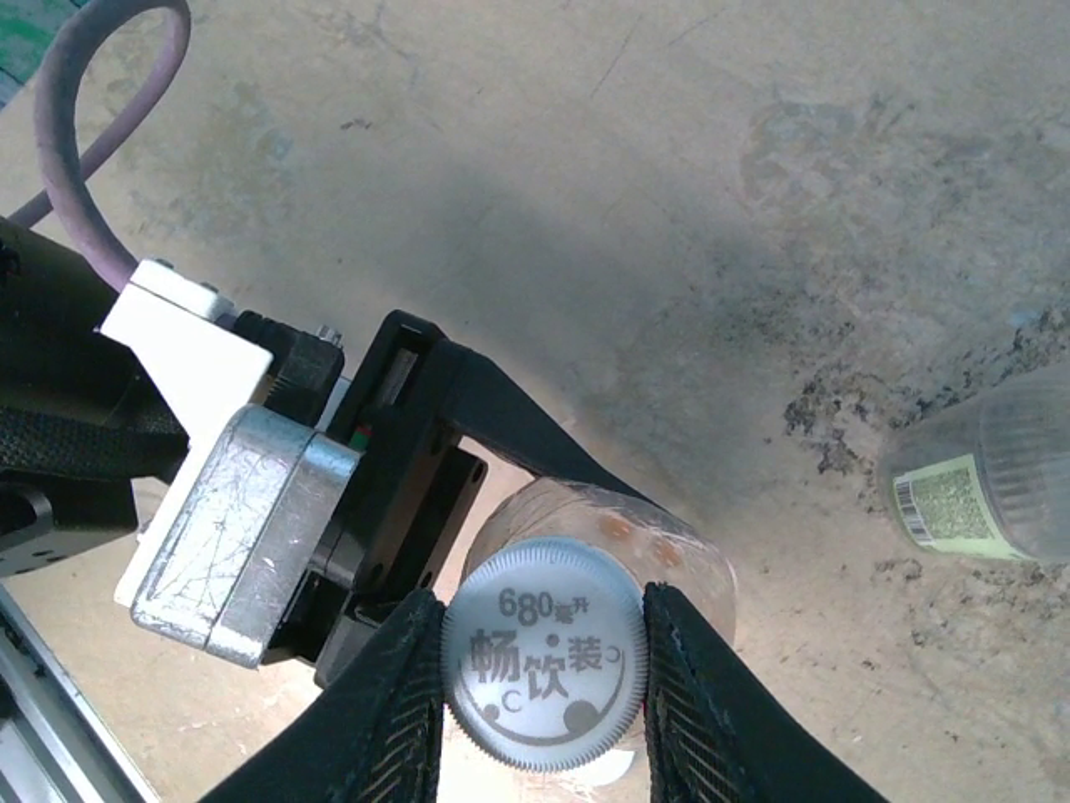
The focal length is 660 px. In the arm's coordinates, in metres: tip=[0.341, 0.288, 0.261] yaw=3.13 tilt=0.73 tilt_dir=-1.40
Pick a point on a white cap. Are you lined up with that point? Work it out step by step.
White cap: pixel (544, 675)
Going straight down, the gripper lands at: (545, 621)
Error right in the image ≈ 0.001 m
Error up in the image ≈ -0.006 m
Image right, in the arm's axes = (cos(yaw), sin(yaw)) = (cos(3.13), sin(3.13)) = (-1.000, 0.012)
Image up, in the arm's axes = (-sin(yaw), cos(yaw)) = (-0.012, -1.000)
Move = error right * image right + error up * image up = 0.001 * (-1.000, 0.012) + (-0.006) * (-0.012, -1.000) = (-0.001, 0.006) m
Target = tip + move = (0.341, 0.288) + (-0.001, 0.006) = (0.340, 0.294) m
Length of the move = sqrt((-0.001)^2 + 0.006^2) = 0.006 m
Lined up (within 0.02 m)? 0.006 < 0.02, so yes
